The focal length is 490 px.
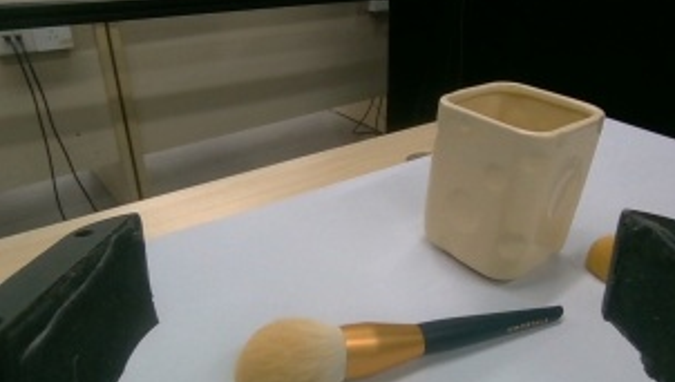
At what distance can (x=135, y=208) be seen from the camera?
429 millimetres

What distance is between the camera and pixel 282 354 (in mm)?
222

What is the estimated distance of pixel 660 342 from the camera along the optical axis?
0.078 meters

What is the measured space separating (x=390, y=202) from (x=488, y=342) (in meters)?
0.162

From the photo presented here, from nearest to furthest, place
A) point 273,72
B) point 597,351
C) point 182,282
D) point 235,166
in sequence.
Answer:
1. point 597,351
2. point 182,282
3. point 273,72
4. point 235,166

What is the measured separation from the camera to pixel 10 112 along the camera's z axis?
118.4 centimetres

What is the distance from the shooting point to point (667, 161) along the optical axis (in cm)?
50.1

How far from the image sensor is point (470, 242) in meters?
0.319

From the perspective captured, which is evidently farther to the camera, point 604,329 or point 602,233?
point 602,233

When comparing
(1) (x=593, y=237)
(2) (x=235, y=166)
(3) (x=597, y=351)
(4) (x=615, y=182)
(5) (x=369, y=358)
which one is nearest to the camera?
(5) (x=369, y=358)

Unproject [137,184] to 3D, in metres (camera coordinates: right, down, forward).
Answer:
(-0.620, -0.020, 1.484)

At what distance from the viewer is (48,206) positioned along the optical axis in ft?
5.204

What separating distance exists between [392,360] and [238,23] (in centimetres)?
140.9

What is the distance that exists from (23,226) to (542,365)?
5.491ft

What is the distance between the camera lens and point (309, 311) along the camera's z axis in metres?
0.295

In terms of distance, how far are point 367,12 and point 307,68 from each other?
31.0cm

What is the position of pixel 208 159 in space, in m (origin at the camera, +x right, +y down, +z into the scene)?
(-0.514, -0.125, 1.927)

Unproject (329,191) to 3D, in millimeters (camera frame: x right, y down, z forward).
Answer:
(-7, 0, 428)

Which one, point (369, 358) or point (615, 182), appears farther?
point (615, 182)

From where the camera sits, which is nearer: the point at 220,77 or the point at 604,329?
the point at 604,329

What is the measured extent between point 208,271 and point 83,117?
118.1 centimetres

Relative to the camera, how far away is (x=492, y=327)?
272 mm

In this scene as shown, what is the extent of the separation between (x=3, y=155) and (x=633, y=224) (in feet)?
4.756
